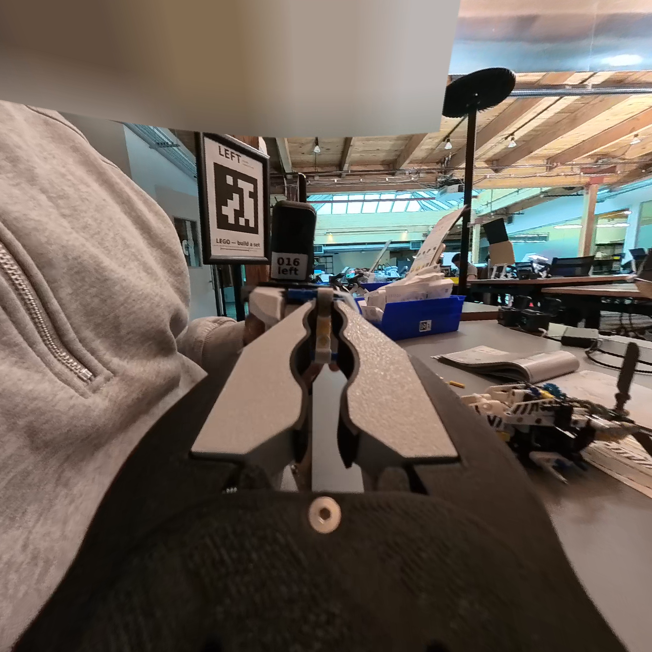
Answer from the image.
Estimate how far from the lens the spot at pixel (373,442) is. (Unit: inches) 2.7 inches
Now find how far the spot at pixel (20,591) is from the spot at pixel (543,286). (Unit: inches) 115.9 inches
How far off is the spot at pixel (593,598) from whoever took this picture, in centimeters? 14.4 centimeters
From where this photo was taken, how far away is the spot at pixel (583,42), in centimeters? 207.1 centimeters
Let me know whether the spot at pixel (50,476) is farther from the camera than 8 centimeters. Yes
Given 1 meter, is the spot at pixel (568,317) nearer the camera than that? No
